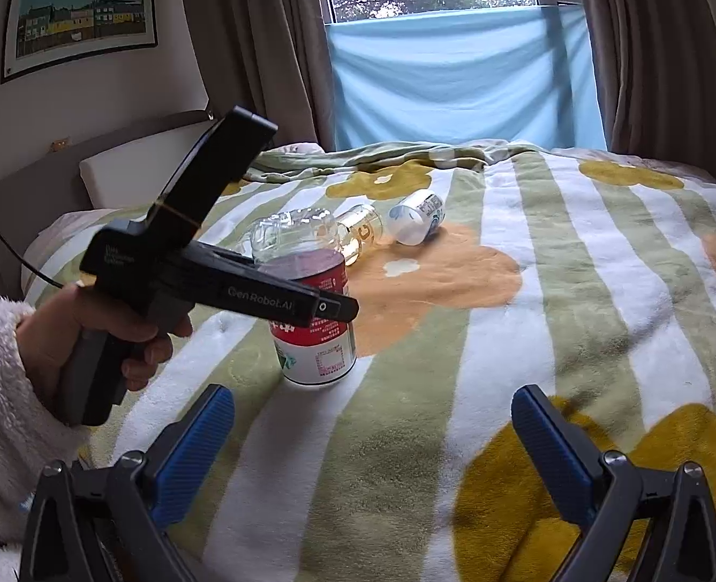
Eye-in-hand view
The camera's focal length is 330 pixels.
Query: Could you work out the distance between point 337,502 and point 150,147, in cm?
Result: I'd say 123.4 centimeters.
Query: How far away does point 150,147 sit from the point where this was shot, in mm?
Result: Estimated at 922 millimeters.
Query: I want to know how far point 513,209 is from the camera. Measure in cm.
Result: 46.8 centimeters from the camera.
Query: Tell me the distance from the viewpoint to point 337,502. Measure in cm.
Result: Point 337,502 sits about 16.3 centimeters away.
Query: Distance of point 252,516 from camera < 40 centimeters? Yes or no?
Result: yes
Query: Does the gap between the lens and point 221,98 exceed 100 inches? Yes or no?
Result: no
